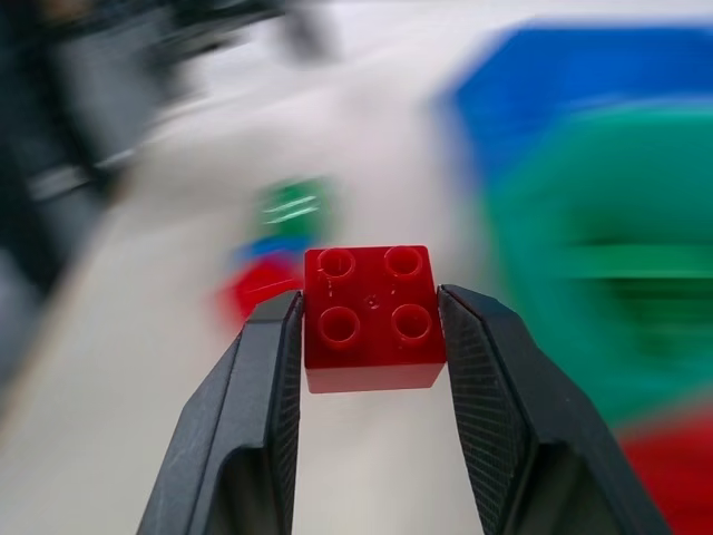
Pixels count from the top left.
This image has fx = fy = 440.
Can you tell me whether the red block at pixel column 373, row 315 or pixel column 281, row 283 is closer to the camera?
(A) pixel column 281, row 283 (B) the red block at pixel column 373, row 315
B
Seen from the camera, which is farther off, pixel column 516, row 346 or pixel column 280, row 225?
(A) pixel column 280, row 225 (B) pixel column 516, row 346
A
How far off is pixel column 487, row 463 from whoever took this picture?
(A) 69 millimeters (B) 137 millimeters (C) 98 millimeters
A
What's the range from the camera to pixel column 432, row 313?
(A) 100 millimeters (B) 287 millimeters (C) 169 millimeters
A
the depth at pixel column 201, row 394?
(A) 36 millimeters (B) 65 millimeters (C) 117 millimeters
B
Depth of pixel column 279, row 412 from the viewer?
(A) 40 millimeters (B) 63 millimeters
B
Measure the straight-line distance from the red block at pixel column 373, row 315 to pixel column 432, row 313.
13 millimeters.
